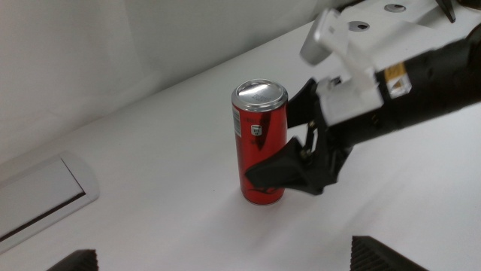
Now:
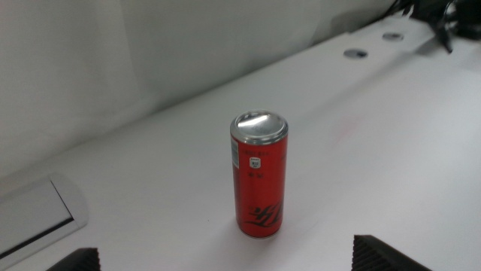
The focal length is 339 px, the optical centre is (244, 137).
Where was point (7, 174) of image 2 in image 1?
[19, 153]
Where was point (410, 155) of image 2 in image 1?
hidden
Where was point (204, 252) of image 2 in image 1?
[211, 220]
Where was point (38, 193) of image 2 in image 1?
[50, 171]
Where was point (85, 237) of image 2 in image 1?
[97, 210]
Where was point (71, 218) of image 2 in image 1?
[83, 192]
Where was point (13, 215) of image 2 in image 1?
[26, 192]
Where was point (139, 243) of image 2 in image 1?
[149, 213]
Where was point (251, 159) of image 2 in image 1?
[252, 126]
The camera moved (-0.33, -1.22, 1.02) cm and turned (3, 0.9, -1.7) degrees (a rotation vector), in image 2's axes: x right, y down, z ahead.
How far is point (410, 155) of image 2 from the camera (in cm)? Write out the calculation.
Same point in image 1: hidden, so can't triangulate
Depth ~ 46.5 cm
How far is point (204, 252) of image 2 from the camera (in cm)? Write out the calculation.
Same point in image 1: (211, 220)
Lens distortion: small
Without the rotation = (211, 220) rotated by (-3, -0.9, 1.7) degrees = (202, 238)
Parallax in y = 238 - 252 = -14 px
Pixels from centre = 238 - 137 = 101 px
Depth = (focal length * move down - pixels from centre * move ahead) / parallax = (339 * (-1.22) - 101 * 1.02) / (-14) = (-413.58 - 103.02) / (-14) = -516.6 / (-14) = 36.9 cm
